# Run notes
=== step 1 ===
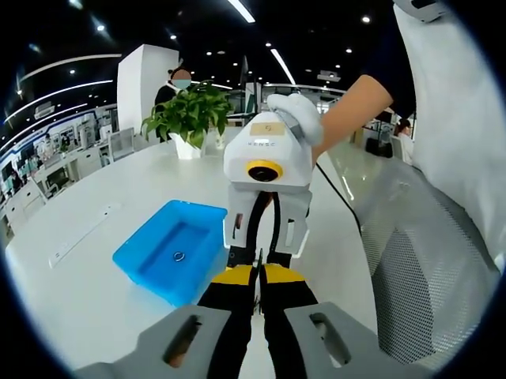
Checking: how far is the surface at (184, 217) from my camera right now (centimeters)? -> 29.5 cm
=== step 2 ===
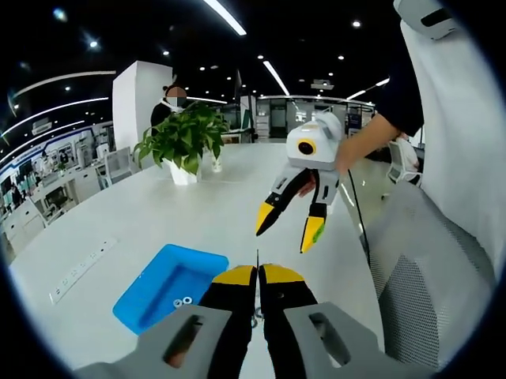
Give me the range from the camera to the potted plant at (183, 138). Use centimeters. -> 49.7 cm
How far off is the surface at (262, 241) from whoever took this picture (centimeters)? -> 34.0 cm
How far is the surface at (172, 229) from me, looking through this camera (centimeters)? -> 37.8 cm
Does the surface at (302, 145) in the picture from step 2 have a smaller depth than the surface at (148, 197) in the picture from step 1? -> yes
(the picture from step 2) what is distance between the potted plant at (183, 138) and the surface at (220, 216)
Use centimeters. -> 28.8 cm
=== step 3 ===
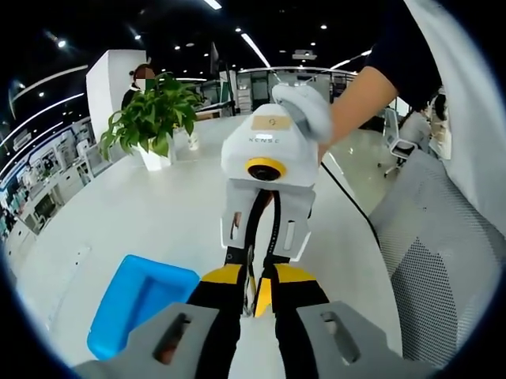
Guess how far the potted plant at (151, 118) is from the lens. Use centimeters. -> 35.8 cm
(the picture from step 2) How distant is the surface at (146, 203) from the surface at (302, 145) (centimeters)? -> 55.5 cm
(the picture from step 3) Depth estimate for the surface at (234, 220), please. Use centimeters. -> 15.2 cm
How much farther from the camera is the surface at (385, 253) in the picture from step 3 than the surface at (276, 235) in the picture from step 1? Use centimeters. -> 4.7 cm
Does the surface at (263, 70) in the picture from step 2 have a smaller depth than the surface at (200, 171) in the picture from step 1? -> no
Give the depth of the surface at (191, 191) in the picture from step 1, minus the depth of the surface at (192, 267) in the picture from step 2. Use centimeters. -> 17.2 cm
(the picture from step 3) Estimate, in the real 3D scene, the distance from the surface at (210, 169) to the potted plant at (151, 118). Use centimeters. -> 23.7 cm
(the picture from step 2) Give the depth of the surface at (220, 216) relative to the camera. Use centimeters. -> 43.5 cm
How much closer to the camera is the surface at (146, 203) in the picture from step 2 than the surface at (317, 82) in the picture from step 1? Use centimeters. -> 426.8 cm
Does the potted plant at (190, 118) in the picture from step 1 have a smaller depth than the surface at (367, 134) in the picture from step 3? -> yes
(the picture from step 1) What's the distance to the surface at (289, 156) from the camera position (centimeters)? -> 11.2 cm
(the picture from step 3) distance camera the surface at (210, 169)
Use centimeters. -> 49.2 cm
